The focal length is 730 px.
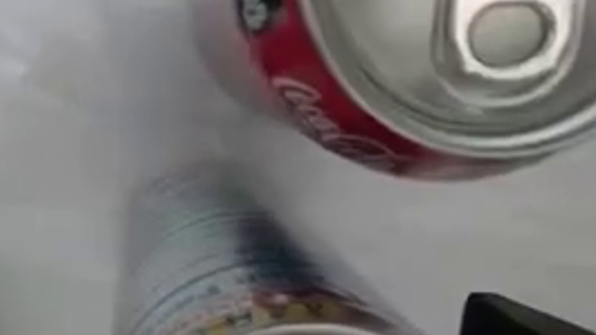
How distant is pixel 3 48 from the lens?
0.200 metres

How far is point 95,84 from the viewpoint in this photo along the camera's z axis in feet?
0.676

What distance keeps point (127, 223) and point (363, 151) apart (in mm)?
118

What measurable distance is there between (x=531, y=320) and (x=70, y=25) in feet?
0.487

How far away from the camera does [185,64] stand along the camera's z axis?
21.0 cm

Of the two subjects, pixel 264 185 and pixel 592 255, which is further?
pixel 592 255

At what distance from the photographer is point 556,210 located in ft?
0.779

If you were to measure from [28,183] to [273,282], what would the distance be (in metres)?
0.125

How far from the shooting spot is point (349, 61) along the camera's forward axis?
99 mm

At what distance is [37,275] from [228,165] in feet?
0.220

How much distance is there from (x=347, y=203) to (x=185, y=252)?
0.098 metres

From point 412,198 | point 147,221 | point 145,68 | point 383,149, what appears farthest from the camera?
point 412,198

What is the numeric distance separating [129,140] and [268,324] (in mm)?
128

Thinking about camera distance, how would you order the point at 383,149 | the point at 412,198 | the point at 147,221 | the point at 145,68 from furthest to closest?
1. the point at 412,198
2. the point at 145,68
3. the point at 147,221
4. the point at 383,149

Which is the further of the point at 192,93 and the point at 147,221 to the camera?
the point at 192,93

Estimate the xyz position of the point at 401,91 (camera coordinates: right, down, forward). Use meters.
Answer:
(0.013, -0.010, 0.100)

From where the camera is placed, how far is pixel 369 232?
0.228m

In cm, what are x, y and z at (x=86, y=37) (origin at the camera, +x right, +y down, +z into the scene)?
(-6.0, -3.8, 20.4)

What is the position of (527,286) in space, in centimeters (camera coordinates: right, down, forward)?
(6.8, 3.7, 23.9)

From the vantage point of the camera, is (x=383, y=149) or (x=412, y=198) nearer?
(x=383, y=149)

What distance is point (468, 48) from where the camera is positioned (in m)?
0.099

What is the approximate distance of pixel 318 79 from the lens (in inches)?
4.00

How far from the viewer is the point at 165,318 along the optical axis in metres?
0.106
